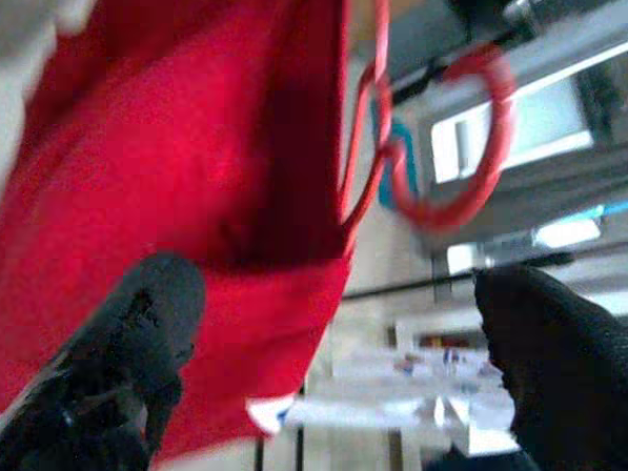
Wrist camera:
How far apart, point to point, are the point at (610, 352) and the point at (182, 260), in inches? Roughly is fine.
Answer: 3 in.
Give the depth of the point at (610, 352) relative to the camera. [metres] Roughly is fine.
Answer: 0.06 m.
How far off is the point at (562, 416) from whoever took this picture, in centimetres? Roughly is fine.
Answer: 7 cm.
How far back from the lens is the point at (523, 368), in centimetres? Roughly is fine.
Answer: 8 cm.
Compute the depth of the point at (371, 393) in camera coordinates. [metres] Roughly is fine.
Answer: 0.85 m.
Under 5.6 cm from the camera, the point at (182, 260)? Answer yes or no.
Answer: No.
